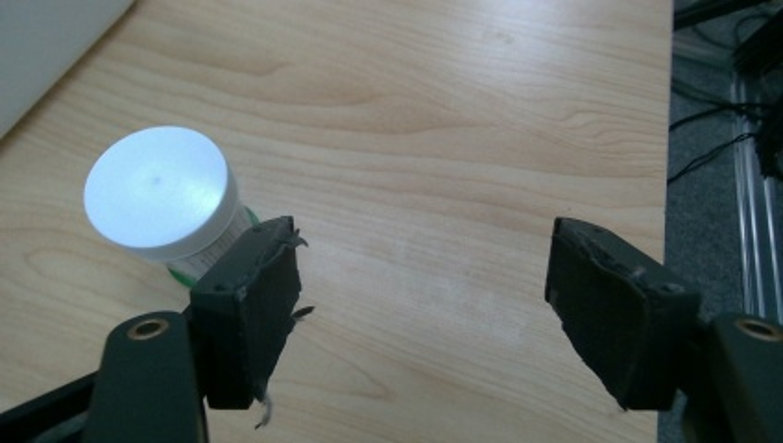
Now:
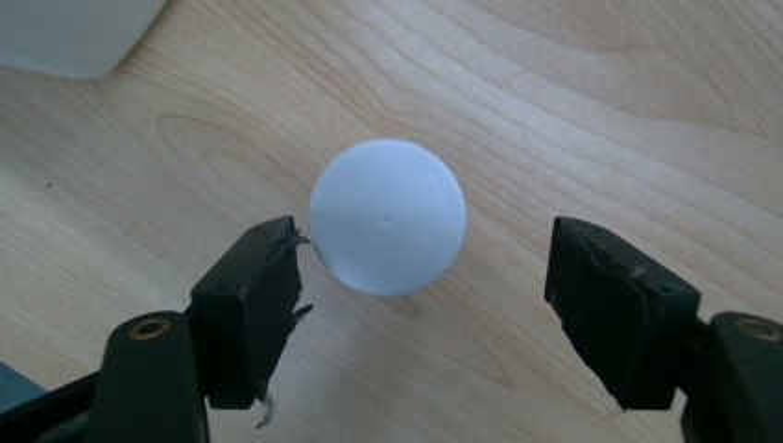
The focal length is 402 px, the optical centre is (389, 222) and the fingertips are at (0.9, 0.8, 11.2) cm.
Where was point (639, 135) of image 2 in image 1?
[407, 146]
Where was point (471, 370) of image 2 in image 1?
[344, 393]
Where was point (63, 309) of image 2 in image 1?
out of view
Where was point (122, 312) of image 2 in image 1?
out of view
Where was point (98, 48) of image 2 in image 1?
out of view
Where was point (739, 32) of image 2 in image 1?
[440, 76]
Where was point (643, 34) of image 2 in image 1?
[379, 89]
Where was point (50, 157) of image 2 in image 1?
out of view
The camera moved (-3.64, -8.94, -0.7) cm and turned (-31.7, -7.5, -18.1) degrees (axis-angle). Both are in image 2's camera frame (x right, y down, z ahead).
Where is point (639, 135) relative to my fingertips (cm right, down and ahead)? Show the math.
Same point in image 1: (407, 146)
Lens distortion: small
With the camera's turn undone = (407, 146) rotated by (31.7, 7.5, 18.1) degrees = (550, -121)
Parallax in y = -121 - 135 = -256 px
Pixels from centre = -121 - 222 = -343 px
Depth = (focal length * move down - pixels from centre * move ahead) / parallax = (402 * (-8.94) - (-343) * (-0.7)) / (-256) = (-3593.88 - 240.1) / (-256) = -3833.98 / (-256) = 15.0 cm
Right of the camera = (x - centre x) * depth / focal length = (639 - 389) * 15.0 / 402 = 9.3 cm
Down from the camera = (y - centre y) * depth / focal length = (135 - 222) * 15.0 / 402 = -3.2 cm
Offset = (right, down, depth) - fingertips = (9.3, -3.2, 15.0) - (0.9, 0.8, 11.2) = (8.4, -4.0, 3.8) cm
Between the fingers? no
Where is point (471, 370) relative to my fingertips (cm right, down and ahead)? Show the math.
Same point in image 1: (344, 393)
Lens distortion: small
With the camera's turn undone = (344, 393) rotated by (31.7, 7.5, 18.1) degrees = (385, 151)
Parallax in y = 151 - 370 = -219 px
Pixels from centre = 151 - 222 = -71 px
Depth = (focal length * move down - pixels from centre * move ahead) / parallax = (402 * (-8.94) - (-71) * (-0.7)) / (-219) = (-3593.88 - 49.7) / (-219) = -3643.58 / (-219) = 16.6 cm
Right of the camera = (x - centre x) * depth / focal length = (471 - 389) * 16.6 / 402 = 3.4 cm
Down from the camera = (y - centre y) * depth / focal length = (370 - 222) * 16.6 / 402 = 6.1 cm
Offset = (right, down, depth) - fingertips = (3.4, 6.1, 16.6) - (0.9, 0.8, 11.2) = (2.5, 5.3, 5.4) cm
Between the fingers? no
